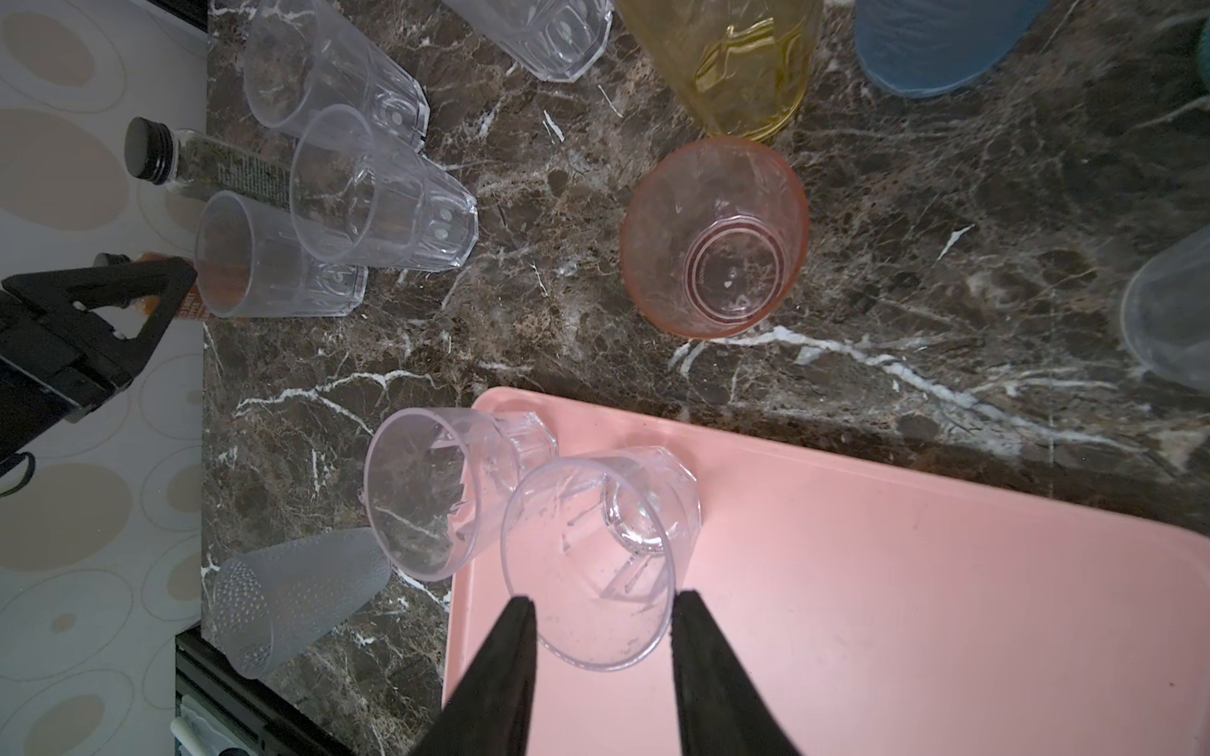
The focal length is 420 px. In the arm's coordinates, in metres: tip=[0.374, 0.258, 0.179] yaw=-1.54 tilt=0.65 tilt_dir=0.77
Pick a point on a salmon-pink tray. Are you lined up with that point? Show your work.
Salmon-pink tray: pixel (884, 589)
Where the gripper would land if lowered vertically: (731, 468)
Offset right in the image ≈ 0.072 m
Offset up in the image ≈ -0.050 m
Image right, in the arm's axes = (cos(yaw), sin(yaw)) = (cos(-1.54), sin(-1.54)) = (0.031, -1.000)
Image up, in the arm's axes = (-sin(yaw), cos(yaw)) = (1.000, 0.031)
Move = offset right × image right + offset up × image up = 0.072 × (0.031, -1.000) + (-0.050) × (1.000, 0.031) = (-0.048, -0.074) m
New position = tip + move = (0.374, 0.258) + (-0.048, -0.074) = (0.326, 0.184) m
Distance to move = √((-0.048)² + (-0.074)²) = 0.088 m
Lined up (within 0.02 m)? 0.088 ≥ 0.02, so no
